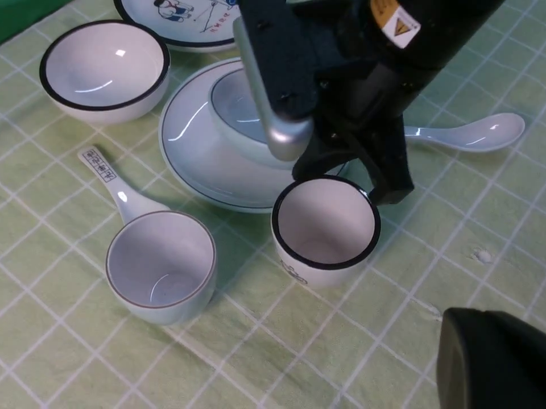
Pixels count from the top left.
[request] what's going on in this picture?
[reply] a black gripper is reaching over some pale cups, bowls, plates and spoons set out on a light green surface with a grid of white lines.
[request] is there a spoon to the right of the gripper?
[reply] yes, a white spoon is lying to the right of the gripper.
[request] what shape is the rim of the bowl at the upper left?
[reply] round, like a circle
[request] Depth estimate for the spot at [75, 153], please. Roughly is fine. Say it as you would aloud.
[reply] Four hundred seventy-seven millimetres.
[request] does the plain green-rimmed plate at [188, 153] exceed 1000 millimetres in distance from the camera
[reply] No.
